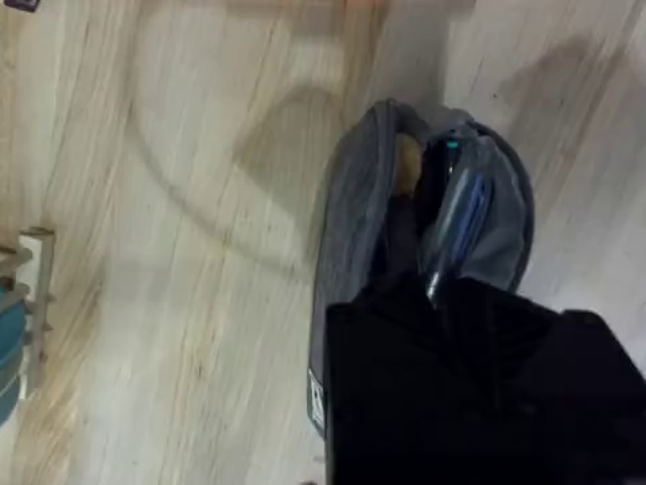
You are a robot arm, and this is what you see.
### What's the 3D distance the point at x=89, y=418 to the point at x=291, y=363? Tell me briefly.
Around 6.5 inches.

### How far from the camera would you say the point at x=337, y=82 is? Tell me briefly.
That's 11.6 inches.

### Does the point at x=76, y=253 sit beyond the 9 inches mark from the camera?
Yes.

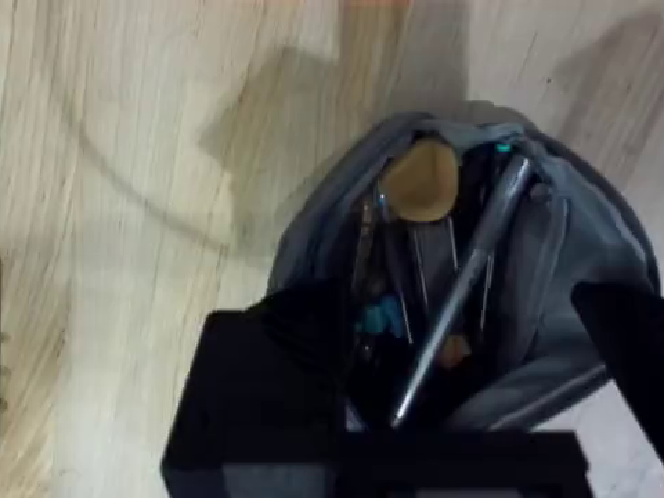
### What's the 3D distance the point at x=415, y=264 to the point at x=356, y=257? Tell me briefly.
Around 1.1 inches.

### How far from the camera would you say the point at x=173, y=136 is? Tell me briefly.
That's 9.9 inches.

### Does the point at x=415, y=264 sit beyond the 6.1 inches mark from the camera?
Yes.

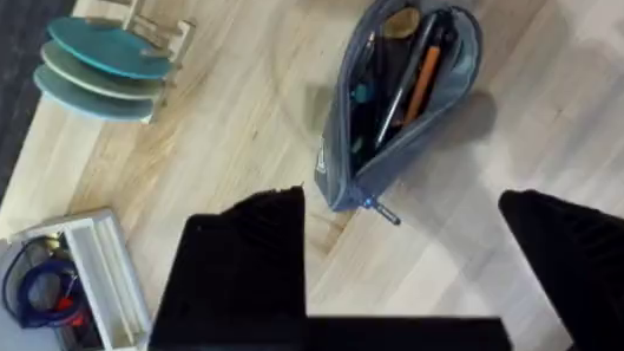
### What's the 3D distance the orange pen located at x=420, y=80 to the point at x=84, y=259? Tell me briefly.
Around 17.7 inches.

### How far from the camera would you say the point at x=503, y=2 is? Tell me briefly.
That's 16.8 inches.

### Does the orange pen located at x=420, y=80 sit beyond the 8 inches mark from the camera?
Yes.

